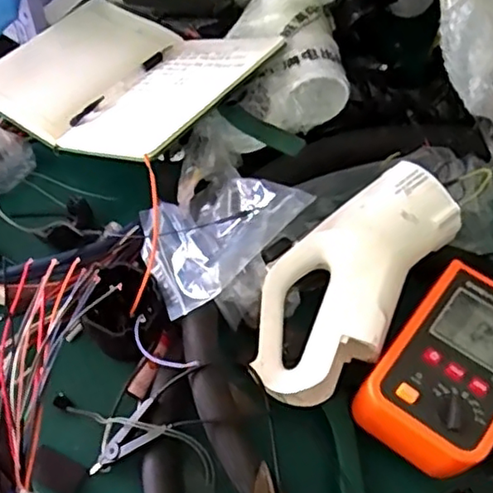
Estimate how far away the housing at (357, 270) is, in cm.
52.6
